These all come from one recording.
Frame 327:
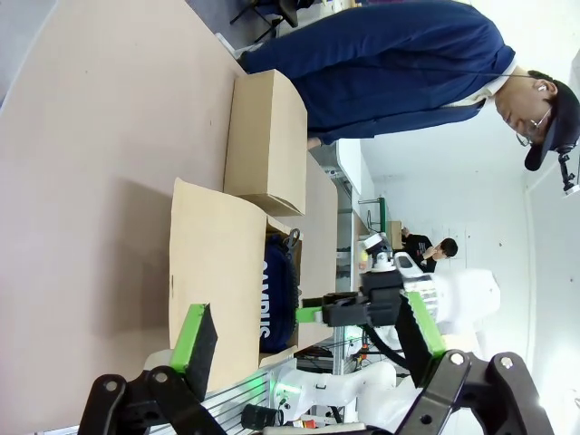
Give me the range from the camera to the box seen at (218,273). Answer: 39.1 cm
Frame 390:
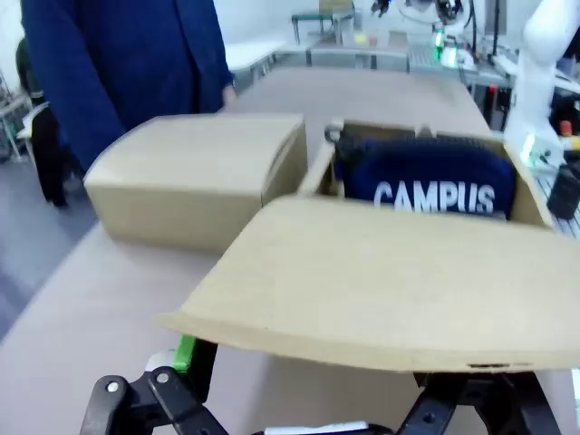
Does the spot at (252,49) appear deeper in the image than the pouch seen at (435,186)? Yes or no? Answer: yes
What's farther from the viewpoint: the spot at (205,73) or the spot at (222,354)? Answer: the spot at (205,73)
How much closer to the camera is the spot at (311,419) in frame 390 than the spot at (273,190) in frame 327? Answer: 31.6 cm
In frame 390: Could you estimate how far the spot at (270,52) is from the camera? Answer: 135.7 cm
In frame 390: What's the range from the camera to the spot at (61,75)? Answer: 38.6 cm
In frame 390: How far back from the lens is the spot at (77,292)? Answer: 33.0 cm
